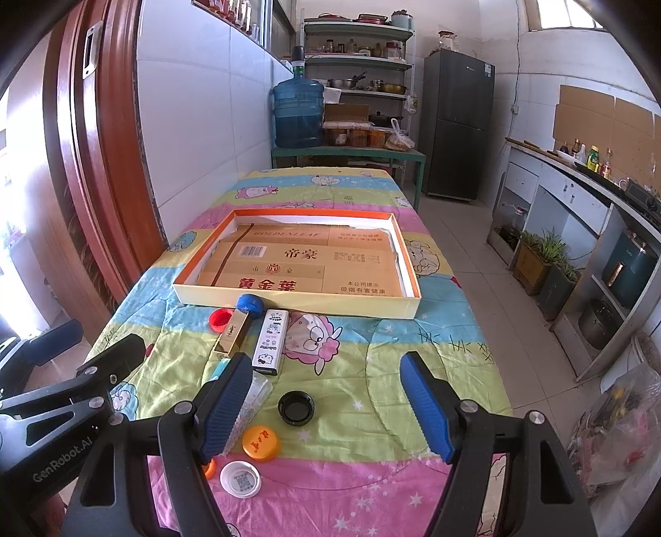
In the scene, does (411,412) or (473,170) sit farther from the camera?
(473,170)

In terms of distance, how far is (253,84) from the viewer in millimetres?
747

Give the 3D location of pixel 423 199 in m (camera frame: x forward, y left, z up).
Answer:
(2.099, -0.874, 0.809)

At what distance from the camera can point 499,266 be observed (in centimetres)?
131.7

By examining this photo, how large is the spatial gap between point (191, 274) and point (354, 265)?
23.1 cm

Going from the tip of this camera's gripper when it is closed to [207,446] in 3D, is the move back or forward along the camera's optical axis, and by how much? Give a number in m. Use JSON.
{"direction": "back", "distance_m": 0.069}

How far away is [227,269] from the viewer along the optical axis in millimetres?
344

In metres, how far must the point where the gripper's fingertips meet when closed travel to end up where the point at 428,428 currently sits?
0.07

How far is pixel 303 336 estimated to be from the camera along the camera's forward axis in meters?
0.26

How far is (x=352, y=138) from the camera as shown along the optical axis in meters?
1.18

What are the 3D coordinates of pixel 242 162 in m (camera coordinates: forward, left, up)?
(0.785, 0.302, 0.445)

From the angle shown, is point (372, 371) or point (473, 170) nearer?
point (372, 371)

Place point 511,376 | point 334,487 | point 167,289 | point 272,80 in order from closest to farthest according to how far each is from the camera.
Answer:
point 334,487 < point 167,289 < point 511,376 < point 272,80

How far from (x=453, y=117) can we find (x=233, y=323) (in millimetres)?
2394

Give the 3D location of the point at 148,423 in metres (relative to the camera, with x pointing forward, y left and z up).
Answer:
(0.063, 0.063, -0.048)

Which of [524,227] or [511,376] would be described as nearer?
[511,376]

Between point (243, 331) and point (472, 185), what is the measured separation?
101.24 inches

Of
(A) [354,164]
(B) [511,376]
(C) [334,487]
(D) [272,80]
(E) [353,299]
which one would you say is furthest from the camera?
(A) [354,164]

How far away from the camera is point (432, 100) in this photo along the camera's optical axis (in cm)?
162.5

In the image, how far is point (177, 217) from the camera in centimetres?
44.6

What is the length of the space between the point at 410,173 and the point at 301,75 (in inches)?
68.73

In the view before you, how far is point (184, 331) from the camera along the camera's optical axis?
259 mm

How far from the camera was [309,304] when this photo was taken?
27.6cm

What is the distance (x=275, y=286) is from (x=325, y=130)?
1191mm

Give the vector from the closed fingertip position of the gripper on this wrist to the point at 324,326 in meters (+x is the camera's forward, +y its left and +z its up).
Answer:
(0.142, 0.005, -0.005)

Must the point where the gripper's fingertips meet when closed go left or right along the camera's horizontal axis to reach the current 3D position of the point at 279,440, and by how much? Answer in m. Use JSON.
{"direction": "left", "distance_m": 0.040}

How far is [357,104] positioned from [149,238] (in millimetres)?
1281
